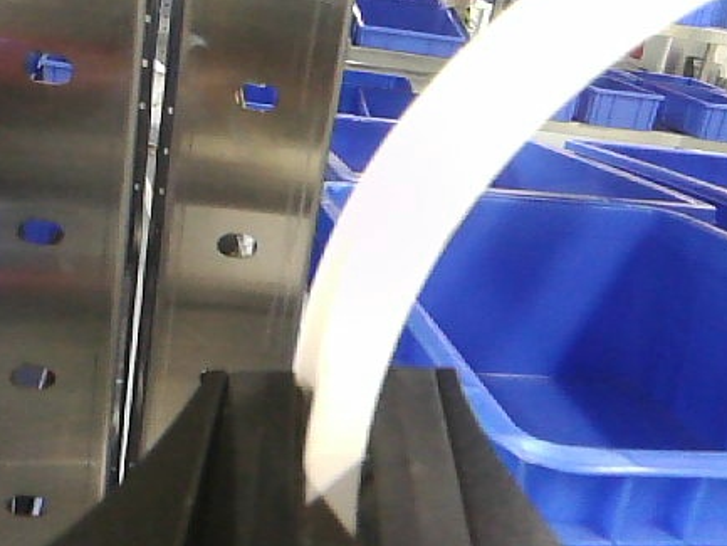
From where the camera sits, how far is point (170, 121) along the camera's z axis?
234 mm

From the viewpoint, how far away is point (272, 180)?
257mm

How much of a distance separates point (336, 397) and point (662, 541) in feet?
0.722

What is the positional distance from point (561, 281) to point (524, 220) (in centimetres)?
6.4

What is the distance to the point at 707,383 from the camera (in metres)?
0.652

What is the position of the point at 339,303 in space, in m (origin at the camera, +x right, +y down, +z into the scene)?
(-0.003, 0.004, 0.106)

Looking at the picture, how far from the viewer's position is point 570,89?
9.5cm

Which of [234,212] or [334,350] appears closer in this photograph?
[334,350]

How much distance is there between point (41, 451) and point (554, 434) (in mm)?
457

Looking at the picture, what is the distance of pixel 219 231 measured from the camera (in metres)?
0.260

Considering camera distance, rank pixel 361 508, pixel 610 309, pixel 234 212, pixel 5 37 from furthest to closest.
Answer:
pixel 610 309 > pixel 234 212 > pixel 5 37 > pixel 361 508

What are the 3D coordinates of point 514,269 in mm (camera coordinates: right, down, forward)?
(126, -4, 704)

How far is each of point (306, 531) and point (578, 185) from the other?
846mm

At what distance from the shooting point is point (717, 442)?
0.645 m

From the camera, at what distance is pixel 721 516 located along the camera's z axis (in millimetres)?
291

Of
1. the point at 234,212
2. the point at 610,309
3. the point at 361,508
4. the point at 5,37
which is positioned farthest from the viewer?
the point at 610,309

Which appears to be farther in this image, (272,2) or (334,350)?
(272,2)

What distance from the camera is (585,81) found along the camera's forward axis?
0.312 ft

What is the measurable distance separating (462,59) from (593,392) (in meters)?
0.650

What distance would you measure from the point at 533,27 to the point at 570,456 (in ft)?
0.657

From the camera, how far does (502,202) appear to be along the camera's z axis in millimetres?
685

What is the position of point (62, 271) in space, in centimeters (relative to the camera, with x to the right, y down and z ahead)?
(-8.9, 0.0, 24.3)
